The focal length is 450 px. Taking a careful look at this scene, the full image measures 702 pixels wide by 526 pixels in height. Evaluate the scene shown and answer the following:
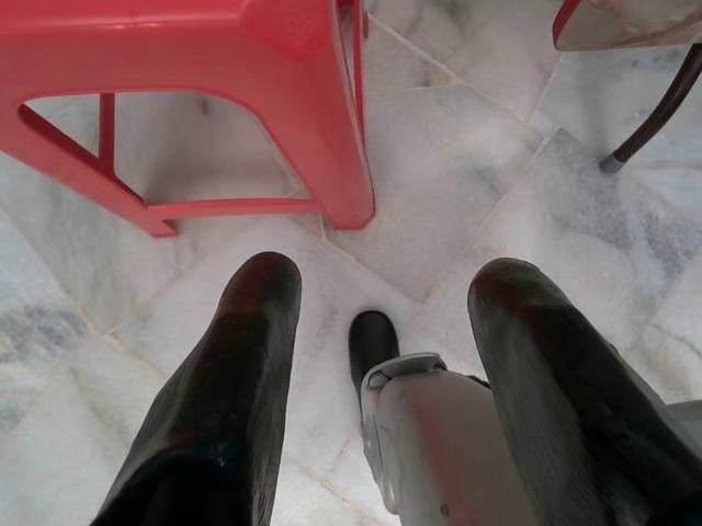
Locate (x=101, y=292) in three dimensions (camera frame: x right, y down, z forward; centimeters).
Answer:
(-36.9, 4.1, 64.2)

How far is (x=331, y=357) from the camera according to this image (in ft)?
2.072

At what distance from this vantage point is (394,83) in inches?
26.15

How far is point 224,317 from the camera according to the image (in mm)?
75

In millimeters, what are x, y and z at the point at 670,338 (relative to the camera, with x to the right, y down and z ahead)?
(452, 107, 636)

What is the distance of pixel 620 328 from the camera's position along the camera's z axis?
2.096 ft

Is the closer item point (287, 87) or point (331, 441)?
point (287, 87)

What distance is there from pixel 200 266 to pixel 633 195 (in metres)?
0.637

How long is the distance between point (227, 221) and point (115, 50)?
0.447 m

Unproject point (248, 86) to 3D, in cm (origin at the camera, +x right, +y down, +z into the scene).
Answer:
(-5.7, -9.5, 23.7)

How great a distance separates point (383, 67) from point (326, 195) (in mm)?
323

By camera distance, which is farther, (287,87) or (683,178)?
(683,178)

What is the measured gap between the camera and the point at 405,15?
67.0 centimetres

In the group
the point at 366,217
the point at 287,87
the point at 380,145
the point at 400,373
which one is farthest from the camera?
the point at 380,145

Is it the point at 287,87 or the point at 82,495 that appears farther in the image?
the point at 82,495

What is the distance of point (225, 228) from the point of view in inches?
25.29

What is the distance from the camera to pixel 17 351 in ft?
2.108

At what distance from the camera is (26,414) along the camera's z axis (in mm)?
638

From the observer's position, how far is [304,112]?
0.909 feet

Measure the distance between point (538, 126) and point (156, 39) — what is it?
587mm

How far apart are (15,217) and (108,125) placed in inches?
10.11

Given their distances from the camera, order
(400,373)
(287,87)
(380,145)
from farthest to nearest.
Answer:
(380,145) > (400,373) > (287,87)

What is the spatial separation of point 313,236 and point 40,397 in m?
0.458
